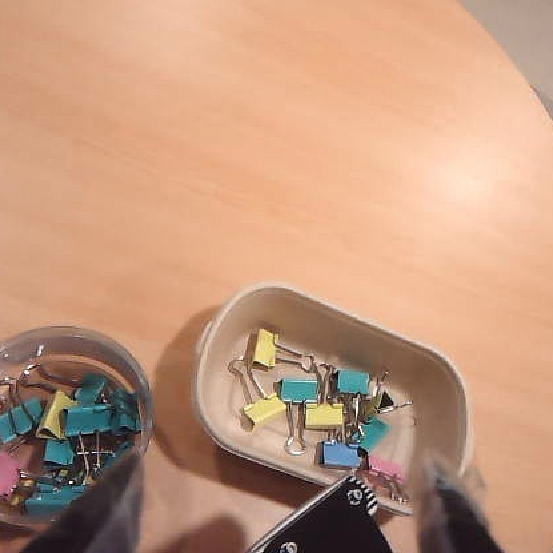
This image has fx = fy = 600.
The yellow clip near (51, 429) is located 29cm from the end effector's fingertips.
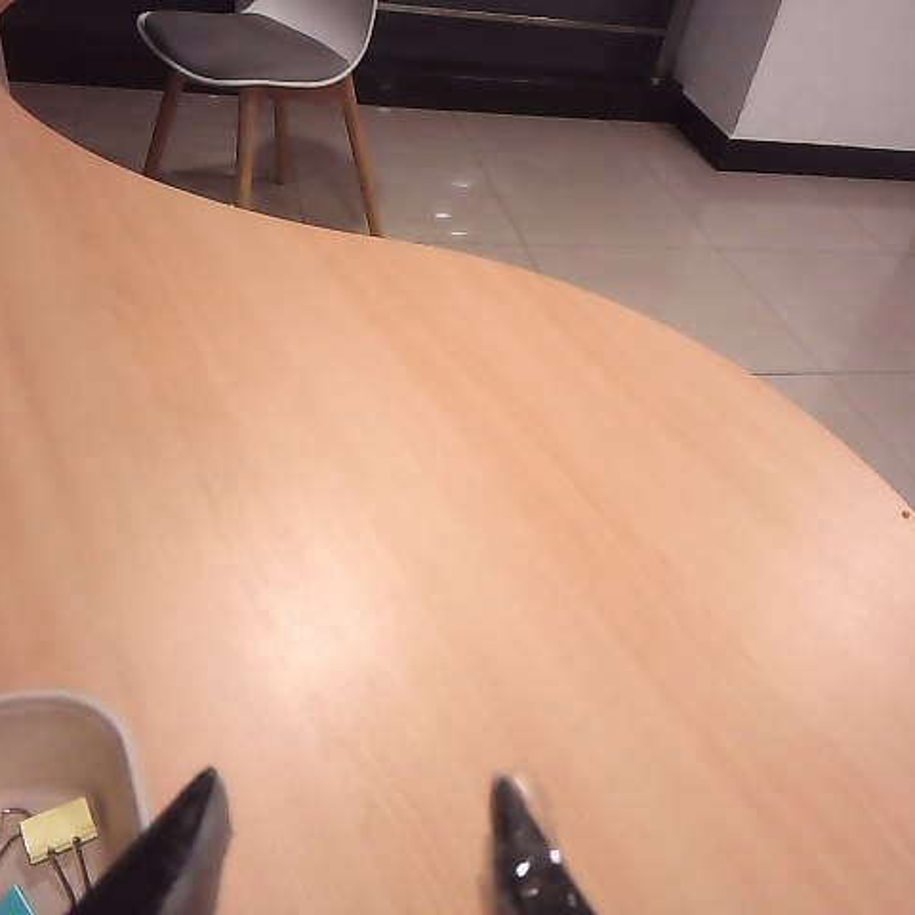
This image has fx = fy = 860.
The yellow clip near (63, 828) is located 30cm from the end effector's fingertips.
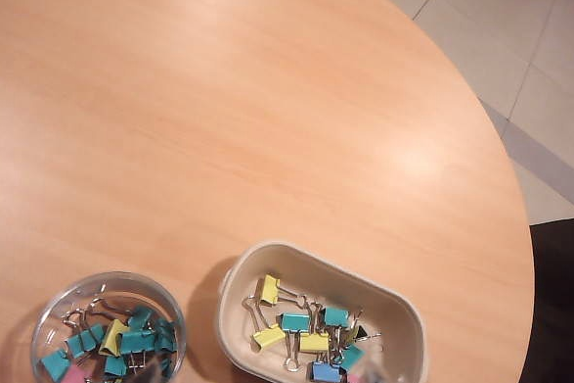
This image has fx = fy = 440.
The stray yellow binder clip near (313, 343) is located 32cm from the end effector's fingertips.
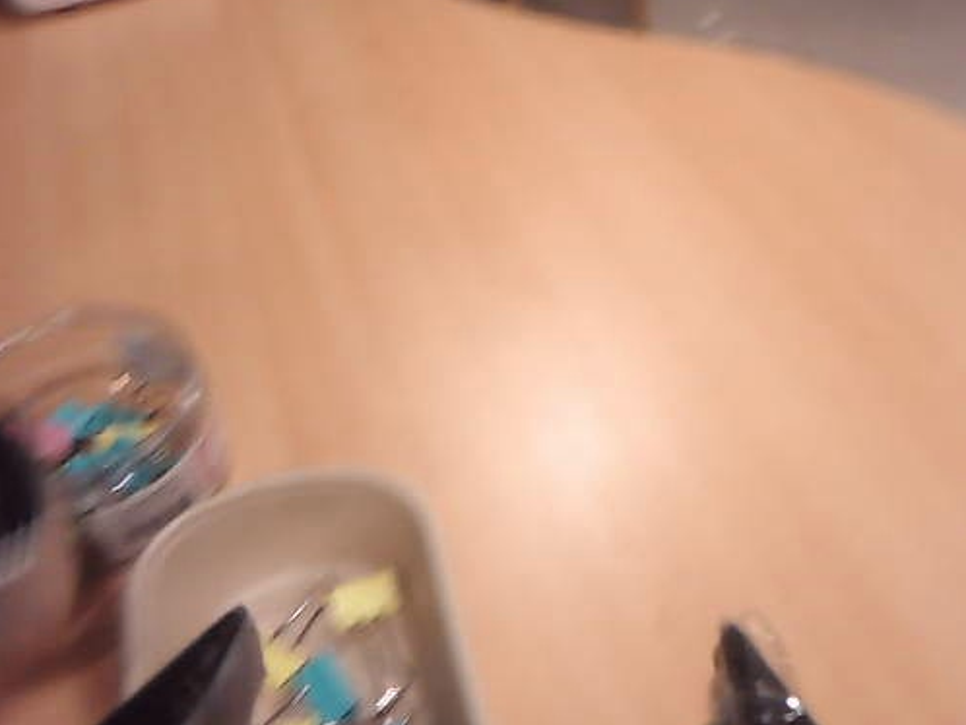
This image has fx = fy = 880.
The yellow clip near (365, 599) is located 29cm from the end effector's fingertips.
